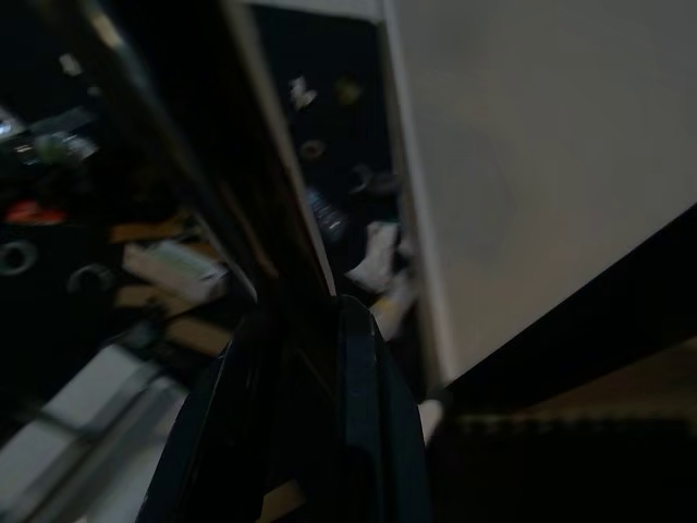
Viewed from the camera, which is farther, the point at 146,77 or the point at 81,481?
the point at 81,481

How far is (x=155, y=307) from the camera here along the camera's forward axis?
2.497 feet

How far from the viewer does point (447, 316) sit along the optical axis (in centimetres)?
75.0

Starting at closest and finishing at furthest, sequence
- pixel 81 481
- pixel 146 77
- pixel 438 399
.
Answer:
pixel 146 77 < pixel 81 481 < pixel 438 399

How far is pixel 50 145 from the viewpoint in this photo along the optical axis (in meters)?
0.86

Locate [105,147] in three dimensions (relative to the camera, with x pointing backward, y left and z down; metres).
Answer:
(-0.792, 0.437, -0.196)

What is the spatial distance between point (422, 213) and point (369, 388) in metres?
0.83

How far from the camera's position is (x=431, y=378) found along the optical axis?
76.2cm

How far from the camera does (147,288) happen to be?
78.8cm

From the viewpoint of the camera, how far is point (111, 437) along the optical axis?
585 mm

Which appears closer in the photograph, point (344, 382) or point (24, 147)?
point (344, 382)

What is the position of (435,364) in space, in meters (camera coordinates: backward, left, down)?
(-0.751, -0.151, 0.185)

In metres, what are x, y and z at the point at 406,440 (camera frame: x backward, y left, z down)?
(-0.064, -0.009, 0.027)

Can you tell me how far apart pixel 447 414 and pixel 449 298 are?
0.20 metres

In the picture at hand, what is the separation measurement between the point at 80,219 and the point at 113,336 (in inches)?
10.34

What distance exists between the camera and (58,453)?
545 millimetres

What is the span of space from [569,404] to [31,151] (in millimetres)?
1146

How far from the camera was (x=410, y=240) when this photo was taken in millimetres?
921

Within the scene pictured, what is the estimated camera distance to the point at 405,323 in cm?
82.6

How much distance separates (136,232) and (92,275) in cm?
10.9

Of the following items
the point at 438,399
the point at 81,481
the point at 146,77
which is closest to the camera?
the point at 146,77

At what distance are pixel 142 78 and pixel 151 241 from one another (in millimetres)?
832

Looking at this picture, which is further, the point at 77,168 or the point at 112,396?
the point at 77,168
